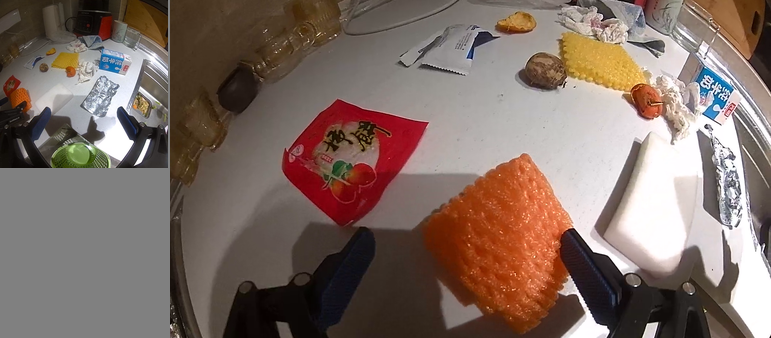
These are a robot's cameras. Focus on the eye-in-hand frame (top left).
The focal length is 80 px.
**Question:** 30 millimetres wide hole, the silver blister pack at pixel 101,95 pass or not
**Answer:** no

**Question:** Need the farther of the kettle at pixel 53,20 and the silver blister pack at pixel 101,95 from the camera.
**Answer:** the kettle

